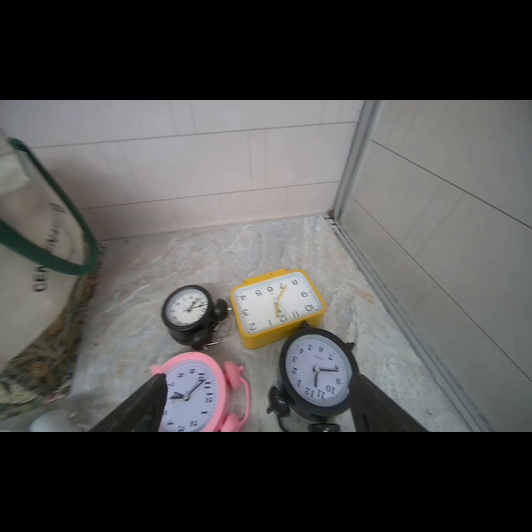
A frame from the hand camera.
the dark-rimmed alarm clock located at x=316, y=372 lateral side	right
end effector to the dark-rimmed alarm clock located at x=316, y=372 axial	10.4 centimetres
